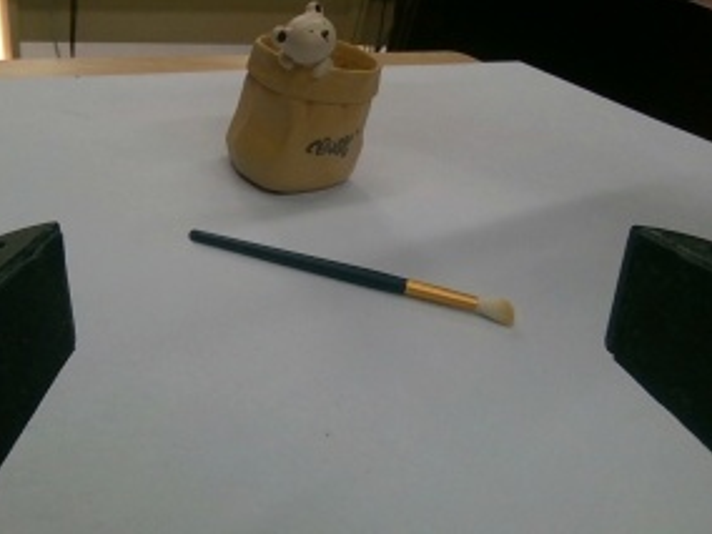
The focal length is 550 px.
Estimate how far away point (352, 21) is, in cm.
190.0
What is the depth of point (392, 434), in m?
0.198
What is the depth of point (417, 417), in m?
0.206
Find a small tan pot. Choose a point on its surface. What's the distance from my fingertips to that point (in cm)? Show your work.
Where the fingertips would meet: at (329, 269), depth ~ 11.4 cm
Small tan pot: at (297, 131), depth ~ 30.3 cm
Ahead = object depth - fingertip depth = 30.3 - 11.4 = 18.9 cm
Right of the fingertips ~ -0.2 cm
Down from the fingertips ~ -6.4 cm
Total distance = sqrt(ahead**2 + right**2 + down**2) = sqrt(18.9**2 + (-0.2)**2 + (-6.4)**2) = 20.0 cm
